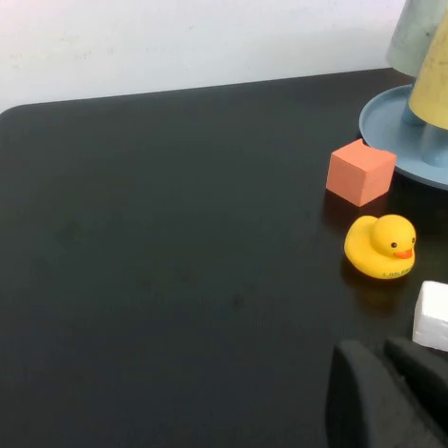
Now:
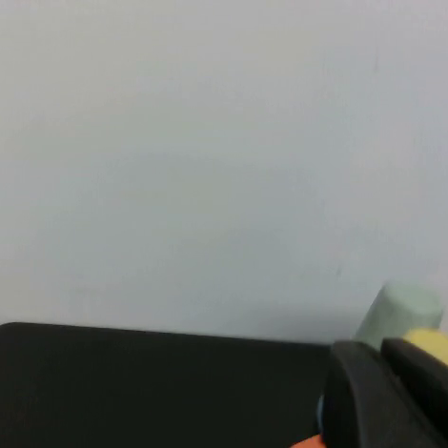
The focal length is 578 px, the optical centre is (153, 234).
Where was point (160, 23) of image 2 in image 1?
out of view
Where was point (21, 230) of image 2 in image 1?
out of view
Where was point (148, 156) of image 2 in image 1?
out of view
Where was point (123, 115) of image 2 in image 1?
out of view
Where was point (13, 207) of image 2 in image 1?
out of view
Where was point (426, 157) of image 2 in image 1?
out of view
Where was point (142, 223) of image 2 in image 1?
out of view
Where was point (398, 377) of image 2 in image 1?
on the gripper
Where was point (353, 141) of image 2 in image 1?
out of view
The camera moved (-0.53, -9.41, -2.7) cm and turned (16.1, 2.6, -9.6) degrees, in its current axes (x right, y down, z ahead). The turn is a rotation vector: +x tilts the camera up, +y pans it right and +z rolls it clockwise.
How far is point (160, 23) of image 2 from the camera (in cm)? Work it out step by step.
Match in image 1: out of view, so can't triangulate
Depth by eye ≈ 56.6 cm
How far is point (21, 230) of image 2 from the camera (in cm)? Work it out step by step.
Match in image 1: out of view, so can't triangulate
Depth by eye ≈ 65.9 cm
